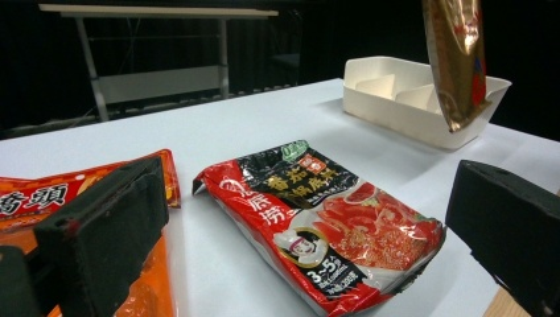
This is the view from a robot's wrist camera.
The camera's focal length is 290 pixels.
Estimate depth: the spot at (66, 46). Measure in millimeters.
Close to 1724 millimeters.
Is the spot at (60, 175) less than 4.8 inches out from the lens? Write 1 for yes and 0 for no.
0
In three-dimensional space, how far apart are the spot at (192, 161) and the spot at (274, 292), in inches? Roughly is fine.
My estimate is 8 inches.
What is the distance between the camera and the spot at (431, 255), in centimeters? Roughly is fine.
About 21 centimeters.
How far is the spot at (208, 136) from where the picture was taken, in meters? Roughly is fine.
Roughly 0.43 meters.
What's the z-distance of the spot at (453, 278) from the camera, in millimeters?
Looks like 227 millimeters.
